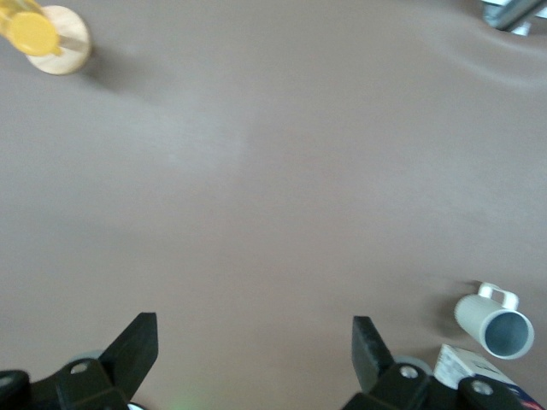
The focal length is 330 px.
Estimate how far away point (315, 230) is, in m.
0.653
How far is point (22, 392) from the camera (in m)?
0.095
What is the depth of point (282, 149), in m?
0.649
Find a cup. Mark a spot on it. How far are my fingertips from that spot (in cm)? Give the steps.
Where the fingertips would meet: at (255, 333), depth ≈ 16.4 cm
Cup: at (500, 328), depth ≈ 60.2 cm
Ahead = object depth − fingertip depth = 60.2 − 16.4 = 43.8 cm
Right of the fingertips ≈ 42.2 cm
Down from the fingertips ≈ 15.8 cm
Distance = √(ahead² + right² + down²) = √(43.8² + 42.2² + 15.8²) = 62.8 cm
